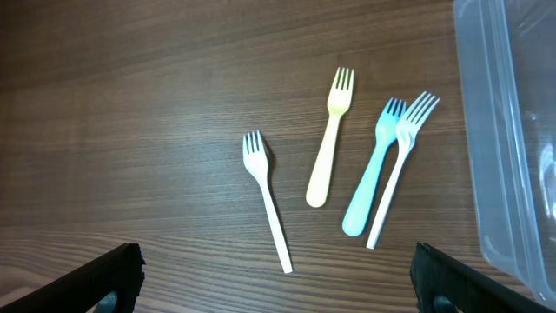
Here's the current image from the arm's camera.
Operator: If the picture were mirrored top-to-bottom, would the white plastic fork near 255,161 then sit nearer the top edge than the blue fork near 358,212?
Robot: no
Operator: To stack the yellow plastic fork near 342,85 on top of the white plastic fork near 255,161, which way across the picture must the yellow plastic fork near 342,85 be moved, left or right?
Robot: left
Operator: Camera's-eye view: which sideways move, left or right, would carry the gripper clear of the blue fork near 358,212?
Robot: left
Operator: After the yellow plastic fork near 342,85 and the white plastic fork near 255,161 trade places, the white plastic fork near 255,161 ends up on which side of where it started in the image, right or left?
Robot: right
